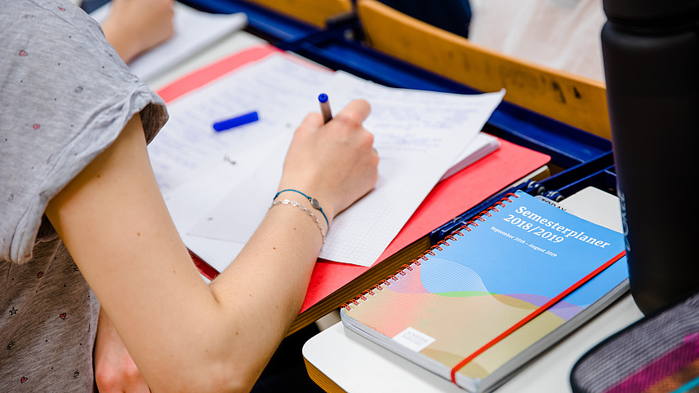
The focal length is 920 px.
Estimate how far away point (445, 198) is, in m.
0.943
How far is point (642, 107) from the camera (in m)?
0.656
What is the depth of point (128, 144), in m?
0.734
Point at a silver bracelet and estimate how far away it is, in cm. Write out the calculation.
Location: (304, 210)
Edge pixels: (277, 200), (327, 230)
Apparent span = √((327 − 277)² + (230 − 200)²) = 58 px
Actual span ≈ 5.5 cm
Depth = focal length × actual span ÷ apparent span = 920 × 5.5 ÷ 58 = 87.2 cm
